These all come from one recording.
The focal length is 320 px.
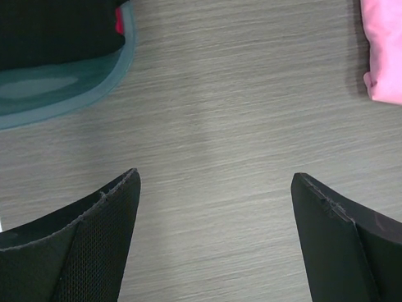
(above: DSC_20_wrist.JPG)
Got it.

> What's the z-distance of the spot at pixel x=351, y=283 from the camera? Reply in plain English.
The spot at pixel x=351, y=283 lies at roughly 0.084 meters from the camera.
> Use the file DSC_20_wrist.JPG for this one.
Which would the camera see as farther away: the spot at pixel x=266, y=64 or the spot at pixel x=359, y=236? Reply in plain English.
Out of the spot at pixel x=266, y=64 and the spot at pixel x=359, y=236, the one further from the camera is the spot at pixel x=266, y=64.
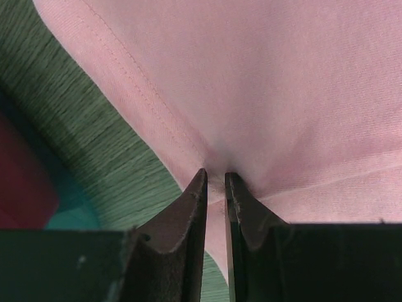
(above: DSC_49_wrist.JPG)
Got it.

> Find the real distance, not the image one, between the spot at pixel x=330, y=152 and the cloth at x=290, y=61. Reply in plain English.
Going straight from the spot at pixel x=330, y=152 to the cloth at x=290, y=61 covers 0.040 meters.
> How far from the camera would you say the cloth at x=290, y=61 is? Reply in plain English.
Looking through the camera, the cloth at x=290, y=61 is about 0.115 meters away.
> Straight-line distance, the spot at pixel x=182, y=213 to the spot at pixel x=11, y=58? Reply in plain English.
Going straight from the spot at pixel x=182, y=213 to the spot at pixel x=11, y=58 covers 0.156 meters.
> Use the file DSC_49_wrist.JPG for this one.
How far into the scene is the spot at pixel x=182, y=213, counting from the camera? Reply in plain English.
Judging by eye, the spot at pixel x=182, y=213 is 0.096 meters from the camera.
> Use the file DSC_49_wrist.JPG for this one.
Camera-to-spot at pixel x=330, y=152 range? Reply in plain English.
The scene depth at the spot at pixel x=330, y=152 is 0.126 meters.
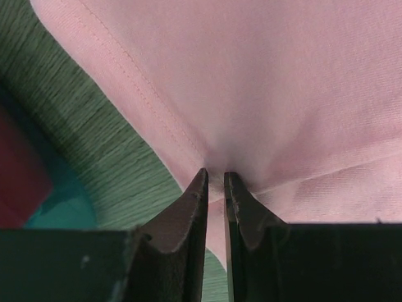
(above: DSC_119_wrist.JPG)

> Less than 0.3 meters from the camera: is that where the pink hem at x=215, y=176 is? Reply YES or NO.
YES.
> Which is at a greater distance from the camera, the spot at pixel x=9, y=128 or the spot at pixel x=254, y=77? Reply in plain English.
Of the spot at pixel x=9, y=128 and the spot at pixel x=254, y=77, the more distant from the viewpoint is the spot at pixel x=9, y=128.
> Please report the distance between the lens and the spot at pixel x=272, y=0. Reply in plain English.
Looking through the camera, the spot at pixel x=272, y=0 is about 0.106 meters away.
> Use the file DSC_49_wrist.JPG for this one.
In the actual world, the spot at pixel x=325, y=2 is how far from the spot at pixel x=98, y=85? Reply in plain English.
Straight-line distance, the spot at pixel x=325, y=2 to the spot at pixel x=98, y=85: 0.113 meters.
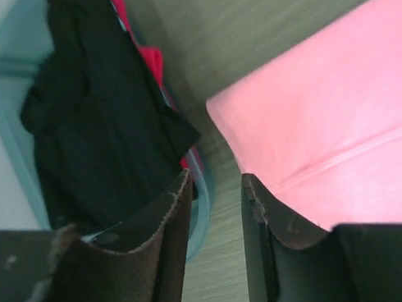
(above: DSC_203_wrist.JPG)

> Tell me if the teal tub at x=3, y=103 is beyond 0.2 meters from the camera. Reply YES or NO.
YES.
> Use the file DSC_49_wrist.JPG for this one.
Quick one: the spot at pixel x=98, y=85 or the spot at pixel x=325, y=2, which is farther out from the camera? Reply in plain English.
Between the spot at pixel x=325, y=2 and the spot at pixel x=98, y=85, the greater distance from the camera belongs to the spot at pixel x=98, y=85.
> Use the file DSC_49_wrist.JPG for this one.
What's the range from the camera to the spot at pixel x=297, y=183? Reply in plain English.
The distance between the camera and the spot at pixel x=297, y=183 comes out to 0.141 meters.
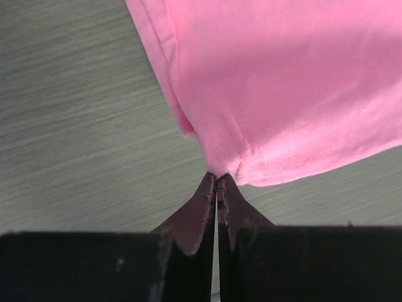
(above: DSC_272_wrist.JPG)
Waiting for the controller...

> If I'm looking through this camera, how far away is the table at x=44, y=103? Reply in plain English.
In this image, the depth of the table at x=44, y=103 is roughly 0.200 meters.
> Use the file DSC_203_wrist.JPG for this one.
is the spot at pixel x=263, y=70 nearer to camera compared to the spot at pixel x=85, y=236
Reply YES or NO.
YES.
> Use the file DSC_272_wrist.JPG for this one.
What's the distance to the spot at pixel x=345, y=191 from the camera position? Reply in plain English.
The depth of the spot at pixel x=345, y=191 is 0.304 meters.
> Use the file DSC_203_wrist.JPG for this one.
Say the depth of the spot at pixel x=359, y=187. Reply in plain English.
The camera is separated from the spot at pixel x=359, y=187 by 0.303 meters.
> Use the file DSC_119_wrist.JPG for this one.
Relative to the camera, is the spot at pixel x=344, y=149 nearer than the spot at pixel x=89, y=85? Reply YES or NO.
YES.
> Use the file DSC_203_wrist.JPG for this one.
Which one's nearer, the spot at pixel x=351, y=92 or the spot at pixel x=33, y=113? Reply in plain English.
When the spot at pixel x=351, y=92 and the spot at pixel x=33, y=113 are compared by distance to the camera, the closer is the spot at pixel x=351, y=92.
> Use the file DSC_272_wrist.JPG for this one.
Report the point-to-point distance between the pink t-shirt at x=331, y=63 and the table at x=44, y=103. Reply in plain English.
The distance from the pink t-shirt at x=331, y=63 to the table at x=44, y=103 is 0.184 meters.
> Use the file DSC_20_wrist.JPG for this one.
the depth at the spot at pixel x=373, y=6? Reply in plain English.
The depth of the spot at pixel x=373, y=6 is 0.364 meters.
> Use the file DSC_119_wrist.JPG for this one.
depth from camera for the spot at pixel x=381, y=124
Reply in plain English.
From where the picture was taken, the spot at pixel x=381, y=124 is about 0.110 meters away.
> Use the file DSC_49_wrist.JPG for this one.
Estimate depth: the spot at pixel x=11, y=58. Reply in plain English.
From the lens, the spot at pixel x=11, y=58 is about 0.189 meters away.
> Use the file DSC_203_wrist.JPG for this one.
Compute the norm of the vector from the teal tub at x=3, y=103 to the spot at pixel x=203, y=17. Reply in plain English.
From the teal tub at x=3, y=103 to the spot at pixel x=203, y=17 it is 0.303 meters.
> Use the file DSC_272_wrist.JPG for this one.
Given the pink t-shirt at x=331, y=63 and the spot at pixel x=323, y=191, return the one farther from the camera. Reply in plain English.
Of the pink t-shirt at x=331, y=63 and the spot at pixel x=323, y=191, the one with the larger depth is the spot at pixel x=323, y=191.
